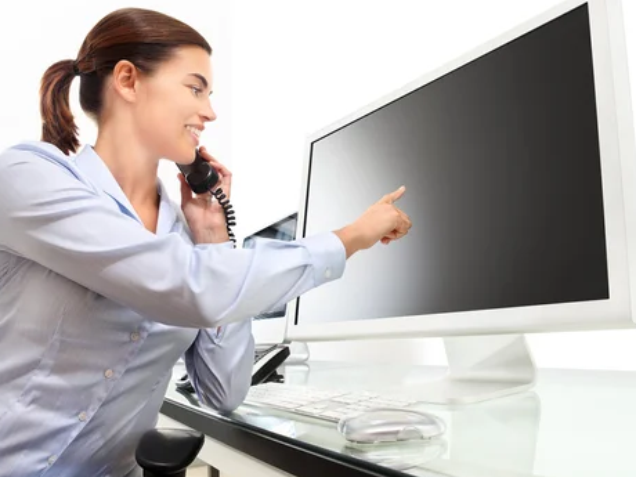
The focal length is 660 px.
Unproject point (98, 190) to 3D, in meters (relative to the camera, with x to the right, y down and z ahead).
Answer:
(-0.33, -0.07, 1.00)

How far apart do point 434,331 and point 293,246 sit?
0.96ft

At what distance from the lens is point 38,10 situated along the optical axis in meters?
3.10

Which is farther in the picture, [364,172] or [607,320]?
[364,172]

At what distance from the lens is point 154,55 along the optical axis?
42.0 inches

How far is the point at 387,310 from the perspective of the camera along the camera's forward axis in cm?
114

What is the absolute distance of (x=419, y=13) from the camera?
194 centimetres

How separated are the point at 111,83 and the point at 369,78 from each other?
124 cm

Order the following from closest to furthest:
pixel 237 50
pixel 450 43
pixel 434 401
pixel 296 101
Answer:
pixel 434 401
pixel 450 43
pixel 296 101
pixel 237 50

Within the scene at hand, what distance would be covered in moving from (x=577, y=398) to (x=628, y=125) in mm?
425

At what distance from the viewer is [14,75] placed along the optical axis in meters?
3.01

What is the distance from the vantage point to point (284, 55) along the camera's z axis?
115 inches

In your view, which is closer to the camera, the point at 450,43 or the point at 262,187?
the point at 450,43

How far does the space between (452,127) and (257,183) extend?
210cm

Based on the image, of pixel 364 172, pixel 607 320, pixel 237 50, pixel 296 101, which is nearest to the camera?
pixel 607 320

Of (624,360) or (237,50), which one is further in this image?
(237,50)

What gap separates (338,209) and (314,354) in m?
1.08

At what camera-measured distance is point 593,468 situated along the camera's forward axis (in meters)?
0.60

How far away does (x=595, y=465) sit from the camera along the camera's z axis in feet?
1.99

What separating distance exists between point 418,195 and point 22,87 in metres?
2.51

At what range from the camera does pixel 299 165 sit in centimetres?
267

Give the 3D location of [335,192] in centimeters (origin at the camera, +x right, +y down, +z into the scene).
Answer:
(4, -10, 139)

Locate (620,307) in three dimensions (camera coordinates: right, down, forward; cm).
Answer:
(34, 8, 76)
